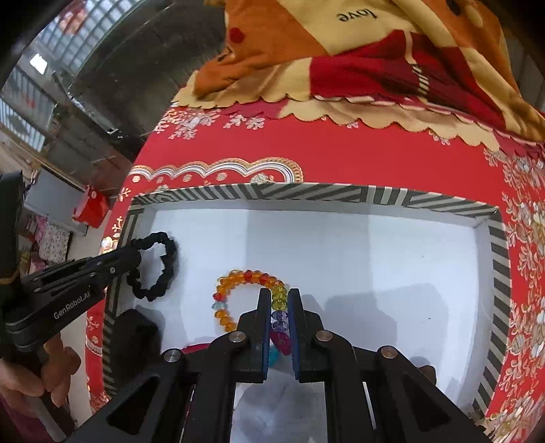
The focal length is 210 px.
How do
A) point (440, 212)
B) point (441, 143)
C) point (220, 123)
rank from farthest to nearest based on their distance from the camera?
point (220, 123), point (441, 143), point (440, 212)

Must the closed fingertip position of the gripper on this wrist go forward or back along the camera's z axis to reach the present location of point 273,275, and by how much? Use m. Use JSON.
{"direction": "forward", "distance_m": 0.022}

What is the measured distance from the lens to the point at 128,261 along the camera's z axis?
0.505 ft

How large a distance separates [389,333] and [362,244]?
0.215 feet

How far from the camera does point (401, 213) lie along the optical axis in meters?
0.13

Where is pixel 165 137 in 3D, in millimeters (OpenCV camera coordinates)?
(-171, -163, 266)

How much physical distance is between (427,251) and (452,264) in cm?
2.4

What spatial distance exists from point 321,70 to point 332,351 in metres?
0.26

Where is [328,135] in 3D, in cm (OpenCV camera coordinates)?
(5.2, -10.4, 18.2)

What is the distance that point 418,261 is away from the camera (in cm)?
12.3

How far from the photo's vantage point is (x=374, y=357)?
0.06m

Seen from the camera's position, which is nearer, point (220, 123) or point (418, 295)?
point (418, 295)

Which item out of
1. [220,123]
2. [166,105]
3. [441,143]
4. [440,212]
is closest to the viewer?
[440,212]

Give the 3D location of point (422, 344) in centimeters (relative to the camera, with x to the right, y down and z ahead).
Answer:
(10.2, 7.1, 10.5)

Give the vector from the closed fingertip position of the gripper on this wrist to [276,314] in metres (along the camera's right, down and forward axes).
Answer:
(0.000, 0.011, 0.004)

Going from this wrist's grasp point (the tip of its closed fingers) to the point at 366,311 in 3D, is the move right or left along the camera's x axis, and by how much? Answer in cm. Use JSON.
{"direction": "right", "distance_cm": 6.0}

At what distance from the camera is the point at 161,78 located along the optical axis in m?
0.46

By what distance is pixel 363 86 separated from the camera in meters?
0.17

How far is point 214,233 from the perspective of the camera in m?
0.18

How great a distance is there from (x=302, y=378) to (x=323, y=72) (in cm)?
27.2

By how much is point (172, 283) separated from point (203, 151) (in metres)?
0.16

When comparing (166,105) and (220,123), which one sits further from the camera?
(166,105)

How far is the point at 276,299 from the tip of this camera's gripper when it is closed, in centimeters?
1.0

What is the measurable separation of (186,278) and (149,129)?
0.93m

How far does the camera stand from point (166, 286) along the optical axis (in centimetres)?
17.3

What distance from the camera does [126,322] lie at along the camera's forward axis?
0.14 metres

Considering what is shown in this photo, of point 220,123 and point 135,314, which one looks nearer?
point 135,314
